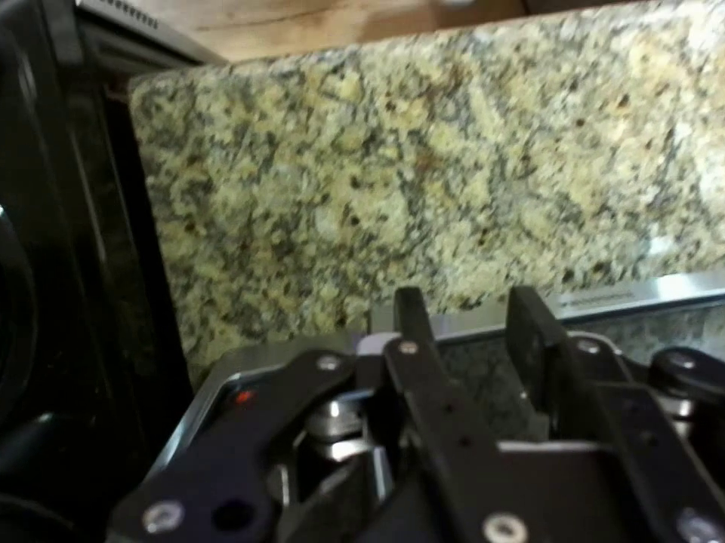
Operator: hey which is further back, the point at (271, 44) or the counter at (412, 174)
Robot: The point at (271, 44)
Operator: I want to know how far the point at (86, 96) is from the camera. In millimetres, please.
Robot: 340 millimetres
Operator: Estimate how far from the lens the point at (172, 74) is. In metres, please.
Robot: 0.377 metres
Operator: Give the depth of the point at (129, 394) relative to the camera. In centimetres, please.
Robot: 36.2 centimetres
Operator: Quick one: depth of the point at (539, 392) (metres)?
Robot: 0.145 metres
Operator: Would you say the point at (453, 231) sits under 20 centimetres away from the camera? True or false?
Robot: False
